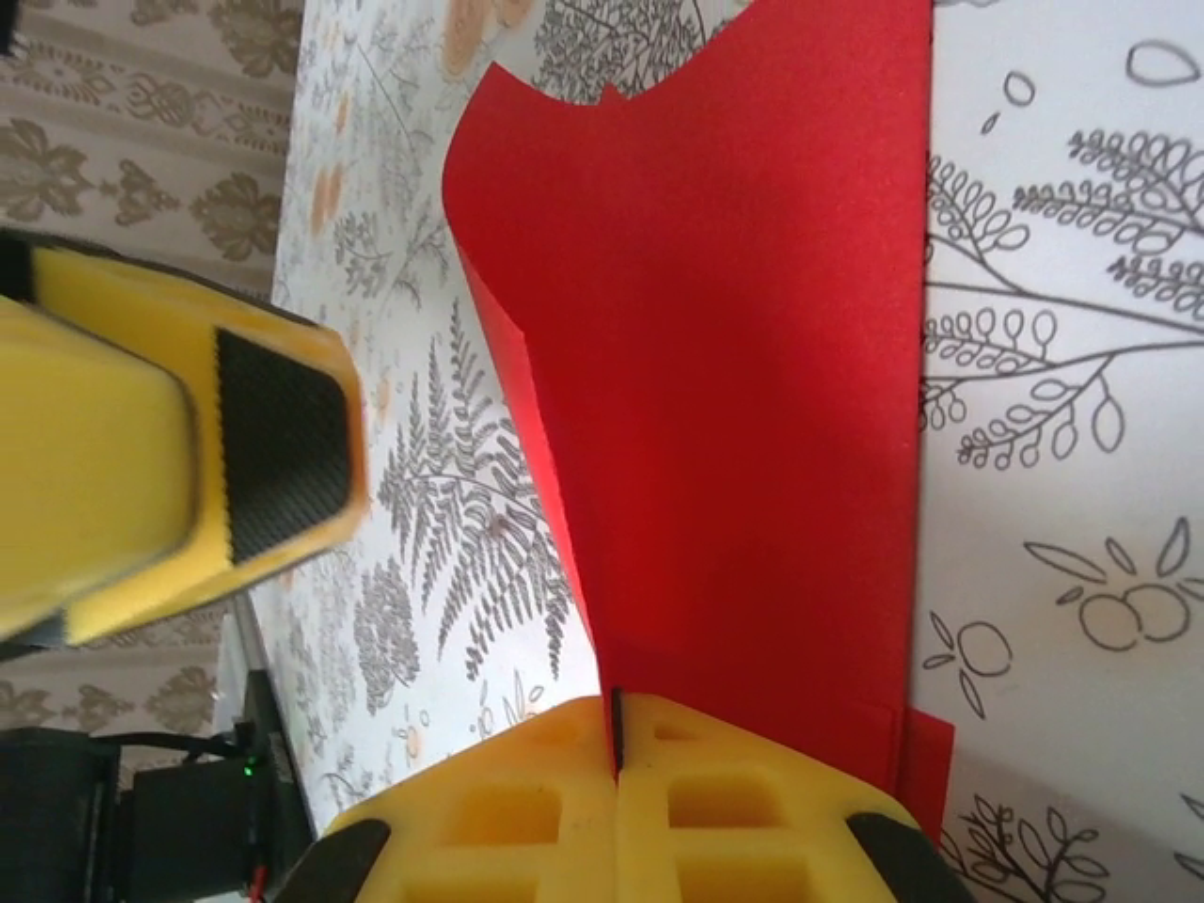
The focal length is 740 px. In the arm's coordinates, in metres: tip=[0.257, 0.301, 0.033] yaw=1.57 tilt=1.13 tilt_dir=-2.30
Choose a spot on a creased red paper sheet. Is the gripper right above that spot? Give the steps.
Creased red paper sheet: at (691, 254)
Spot straight below the gripper: (720, 718)
Error right in the picture: about 0.000 m
Error up in the picture: about 0.069 m
Picture right, in the arm's axes = (cos(yaw), sin(yaw)) = (cos(1.57), sin(1.57)) = (0.001, 1.000)
Picture up, in the arm's axes = (-sin(yaw), cos(yaw)) = (-1.000, 0.001)
Move = error right * picture right + error up * picture up = 0.000 * (0.001, 1.000) + 0.069 * (-1.000, 0.001) = (-0.069, 0.000) m
Target = tip + move = (0.257, 0.301) + (-0.069, 0.000) = (0.188, 0.301) m
Distance to move = sqrt((-0.069)^2 + 0.000^2) = 0.069 m
Lined up (within 0.02 m)? 0.069 >= 0.02, so no
